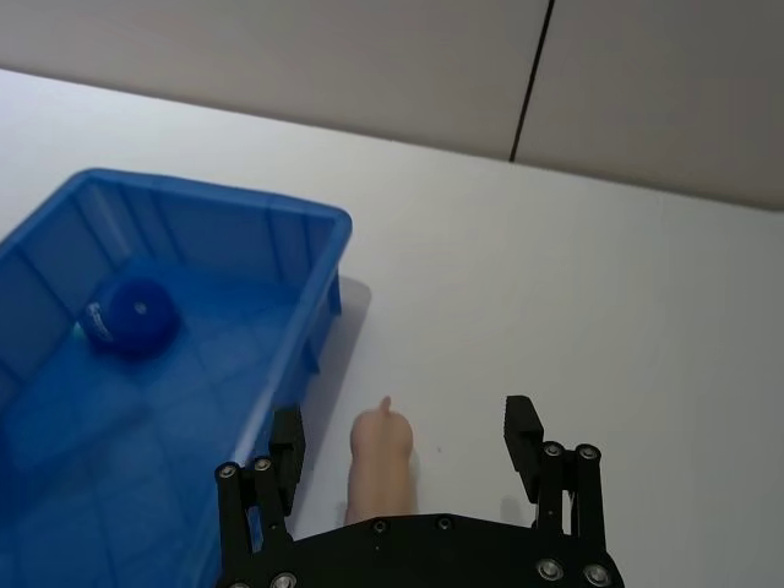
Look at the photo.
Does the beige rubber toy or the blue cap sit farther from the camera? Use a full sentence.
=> Of the pair the beige rubber toy and the blue cap, the one farther out is the blue cap.
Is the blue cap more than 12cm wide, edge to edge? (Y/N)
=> N.
